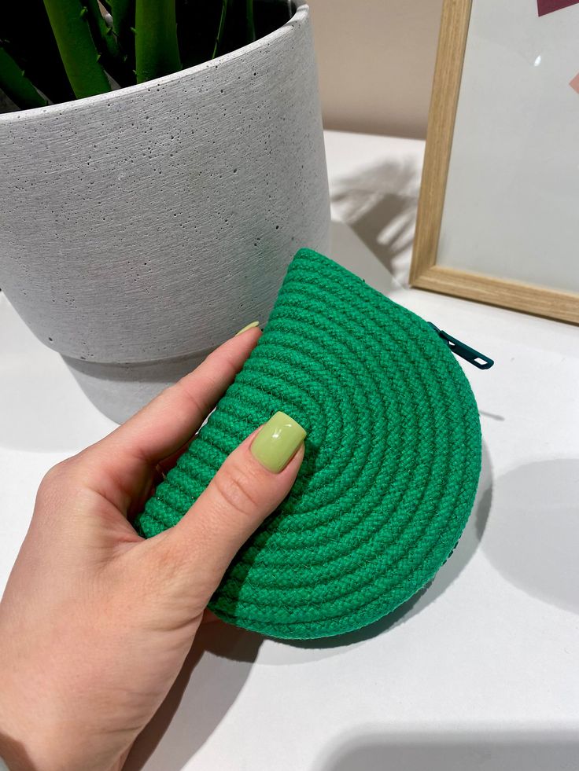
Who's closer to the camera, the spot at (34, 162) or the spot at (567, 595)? The nearer one is the spot at (34, 162).
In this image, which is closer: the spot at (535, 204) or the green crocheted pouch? The green crocheted pouch, I think.
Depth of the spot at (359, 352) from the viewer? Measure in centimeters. Looks like 25.4 centimeters.
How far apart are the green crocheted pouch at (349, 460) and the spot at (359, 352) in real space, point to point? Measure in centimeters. approx 3.7 centimeters
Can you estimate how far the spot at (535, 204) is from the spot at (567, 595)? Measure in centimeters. Straight line: 16.5 centimeters.
